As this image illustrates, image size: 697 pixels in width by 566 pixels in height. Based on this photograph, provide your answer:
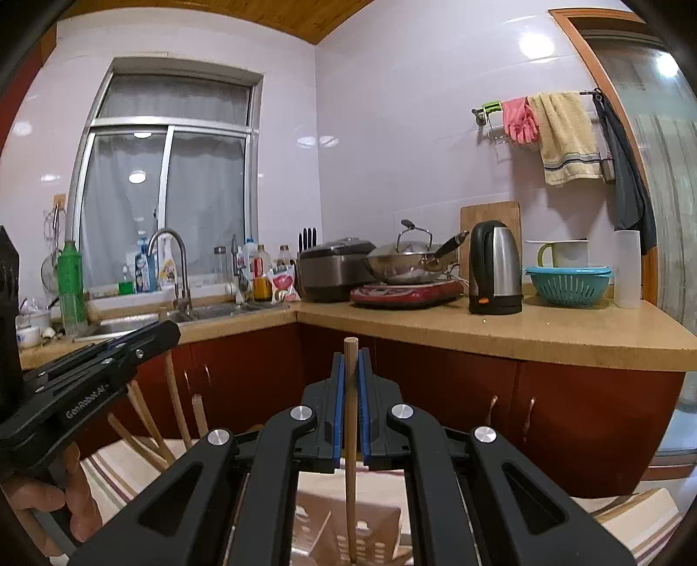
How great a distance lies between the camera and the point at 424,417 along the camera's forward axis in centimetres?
7.5

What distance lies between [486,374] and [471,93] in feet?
3.759

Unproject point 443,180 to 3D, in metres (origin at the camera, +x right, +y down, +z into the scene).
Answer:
(0.408, -0.496, 1.046)

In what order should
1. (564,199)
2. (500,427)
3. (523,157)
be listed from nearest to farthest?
(500,427)
(564,199)
(523,157)

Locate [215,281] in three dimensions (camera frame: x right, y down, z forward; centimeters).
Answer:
(-72.5, -6.5, 132.0)

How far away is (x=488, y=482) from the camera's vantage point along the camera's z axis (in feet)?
0.156

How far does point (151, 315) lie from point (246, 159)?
109.5 cm

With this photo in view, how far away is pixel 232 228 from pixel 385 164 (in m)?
0.946

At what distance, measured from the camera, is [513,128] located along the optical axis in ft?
2.164

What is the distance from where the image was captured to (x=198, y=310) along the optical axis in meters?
1.015

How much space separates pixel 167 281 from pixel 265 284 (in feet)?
1.693

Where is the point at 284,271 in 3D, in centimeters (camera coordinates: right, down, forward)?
(-30.1, -10.6, 120.9)

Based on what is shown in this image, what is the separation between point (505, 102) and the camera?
680 mm

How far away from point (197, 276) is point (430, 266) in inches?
46.63

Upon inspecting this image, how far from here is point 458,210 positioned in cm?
101.9

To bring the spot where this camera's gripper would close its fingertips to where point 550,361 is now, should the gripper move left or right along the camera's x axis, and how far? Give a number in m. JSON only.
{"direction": "right", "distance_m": 0.336}

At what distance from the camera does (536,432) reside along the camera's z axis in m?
0.367

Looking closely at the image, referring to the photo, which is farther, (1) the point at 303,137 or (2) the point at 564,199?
(1) the point at 303,137

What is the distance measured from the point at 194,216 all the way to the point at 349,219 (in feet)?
2.974

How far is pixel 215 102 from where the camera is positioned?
4.256 ft

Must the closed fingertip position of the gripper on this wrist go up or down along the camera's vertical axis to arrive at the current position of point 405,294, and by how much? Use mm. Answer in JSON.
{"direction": "up", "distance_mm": 35}

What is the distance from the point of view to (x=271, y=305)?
3.462ft

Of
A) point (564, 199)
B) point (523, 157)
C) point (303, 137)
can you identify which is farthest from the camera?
point (303, 137)

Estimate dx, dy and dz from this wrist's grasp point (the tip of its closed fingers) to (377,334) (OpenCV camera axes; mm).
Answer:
(65, 62, 515)

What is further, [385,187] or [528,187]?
[385,187]

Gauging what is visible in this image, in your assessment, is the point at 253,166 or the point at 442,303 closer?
the point at 442,303

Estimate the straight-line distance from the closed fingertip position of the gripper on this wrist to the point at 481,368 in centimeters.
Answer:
42.4
